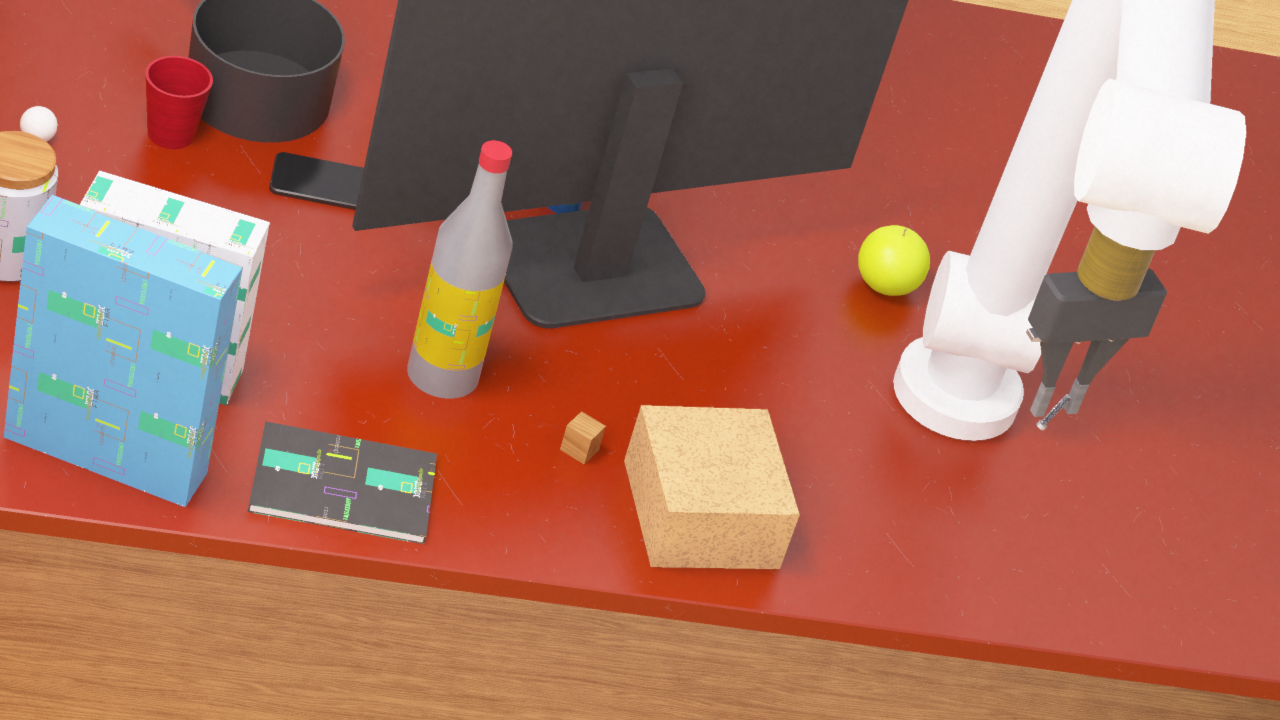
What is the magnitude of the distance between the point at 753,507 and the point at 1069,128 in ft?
1.60

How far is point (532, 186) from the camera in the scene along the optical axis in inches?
122.78

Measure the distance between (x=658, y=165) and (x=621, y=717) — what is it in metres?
0.94

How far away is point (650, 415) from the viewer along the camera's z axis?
2978 mm

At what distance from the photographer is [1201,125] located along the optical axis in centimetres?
245.8

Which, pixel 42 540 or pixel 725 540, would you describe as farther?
pixel 42 540

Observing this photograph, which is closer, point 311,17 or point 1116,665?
point 1116,665

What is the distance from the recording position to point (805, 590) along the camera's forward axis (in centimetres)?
295.9

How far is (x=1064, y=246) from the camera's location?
11.410 feet

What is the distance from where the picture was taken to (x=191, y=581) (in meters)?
3.81

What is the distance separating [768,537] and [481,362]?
0.36 meters

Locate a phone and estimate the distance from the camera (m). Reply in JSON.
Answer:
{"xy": [316, 180], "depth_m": 3.249}

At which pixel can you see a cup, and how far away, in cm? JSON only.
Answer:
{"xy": [175, 100], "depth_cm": 318.9}

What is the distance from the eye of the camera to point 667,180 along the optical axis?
10.510 ft

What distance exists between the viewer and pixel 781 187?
3.44 m

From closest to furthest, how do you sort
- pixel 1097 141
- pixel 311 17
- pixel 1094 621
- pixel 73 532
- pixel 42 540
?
pixel 1097 141
pixel 73 532
pixel 1094 621
pixel 311 17
pixel 42 540

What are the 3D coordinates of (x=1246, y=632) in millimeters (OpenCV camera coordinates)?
(629, 283, 3057)

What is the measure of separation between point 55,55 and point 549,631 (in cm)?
104.6

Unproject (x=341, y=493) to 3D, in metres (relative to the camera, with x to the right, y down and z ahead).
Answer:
(-0.294, 0.131, 2.900)
